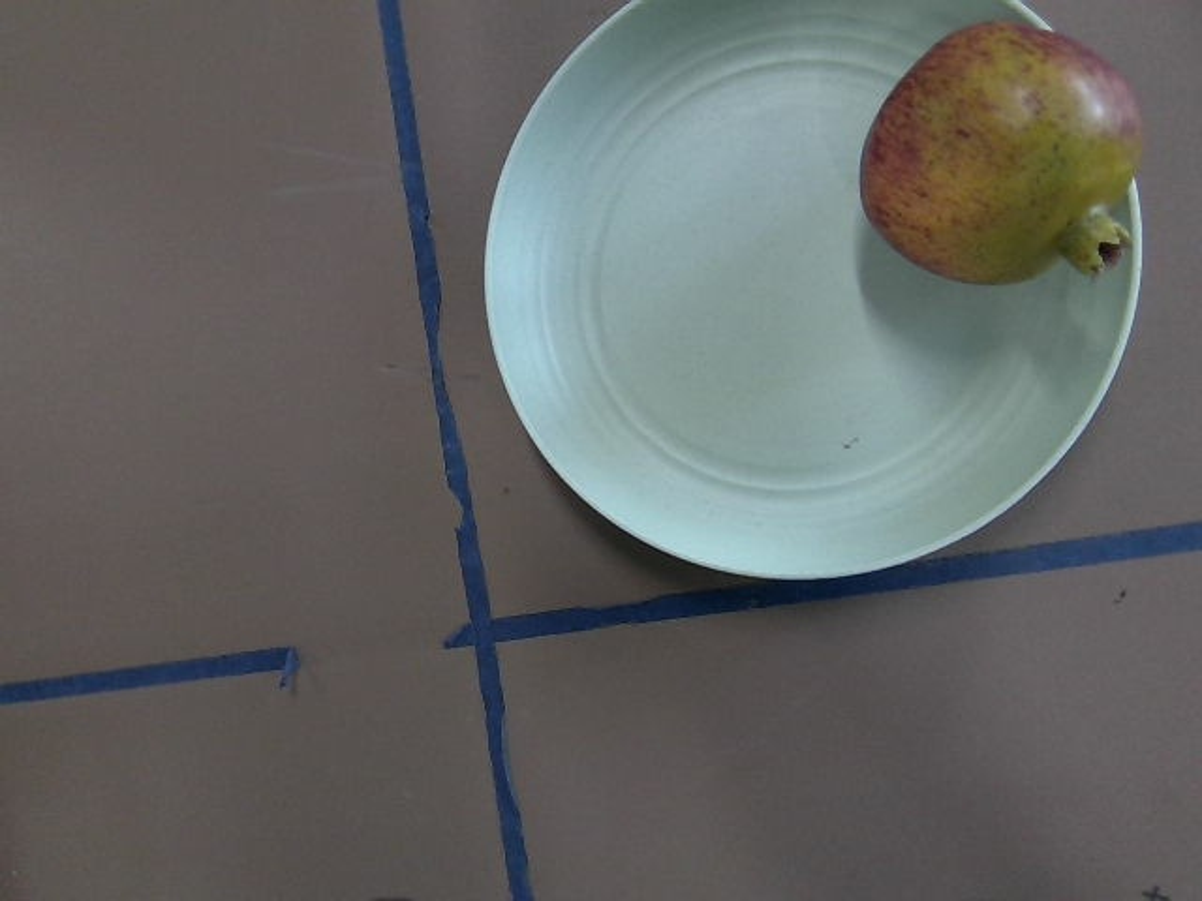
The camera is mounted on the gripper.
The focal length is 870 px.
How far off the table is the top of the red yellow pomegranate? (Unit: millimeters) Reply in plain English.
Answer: It reaches 76 mm.
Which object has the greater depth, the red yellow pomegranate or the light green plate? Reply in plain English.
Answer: The light green plate is more distant.
